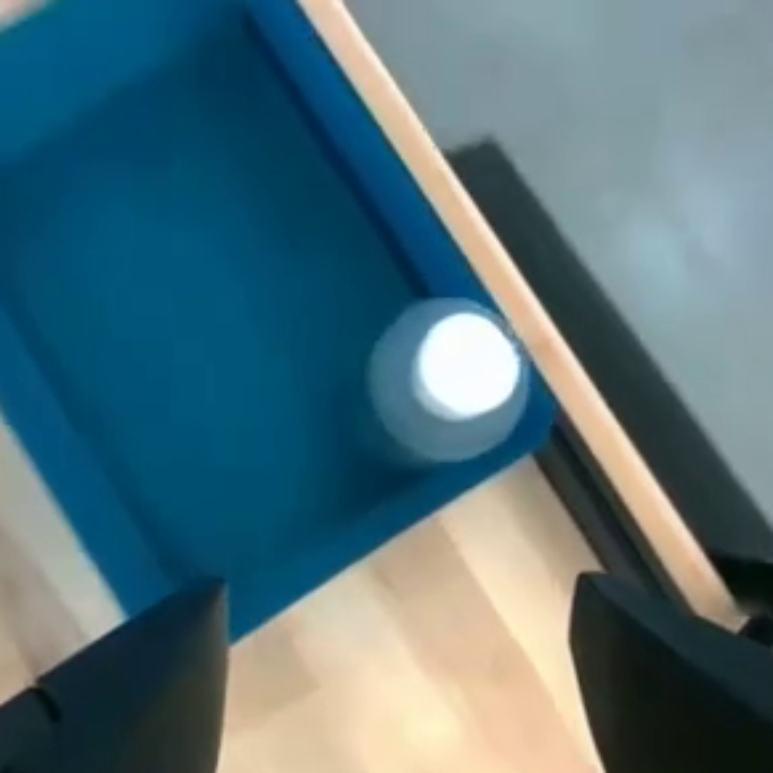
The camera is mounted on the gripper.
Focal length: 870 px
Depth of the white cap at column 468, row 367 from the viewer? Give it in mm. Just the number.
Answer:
239
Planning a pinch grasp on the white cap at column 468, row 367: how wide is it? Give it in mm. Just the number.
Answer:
30
